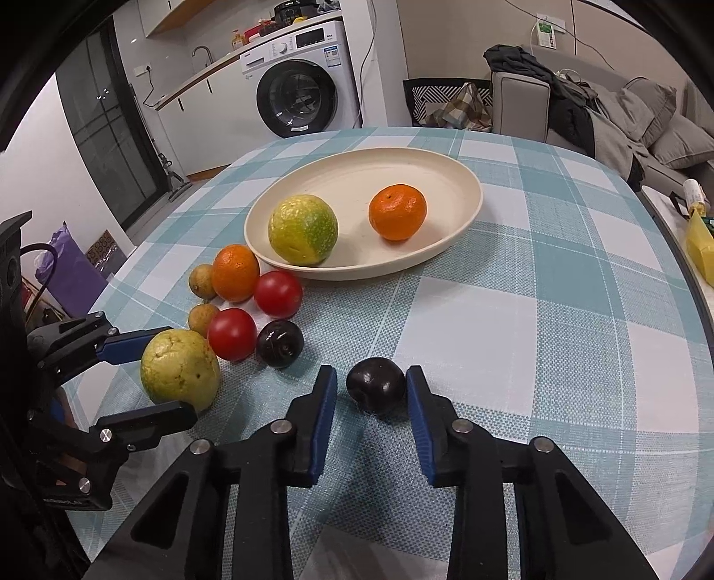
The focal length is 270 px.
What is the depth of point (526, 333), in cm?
13.5
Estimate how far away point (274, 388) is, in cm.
13.9
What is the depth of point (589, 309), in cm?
13.5
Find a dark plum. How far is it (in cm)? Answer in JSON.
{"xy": [376, 385], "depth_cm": 11.1}
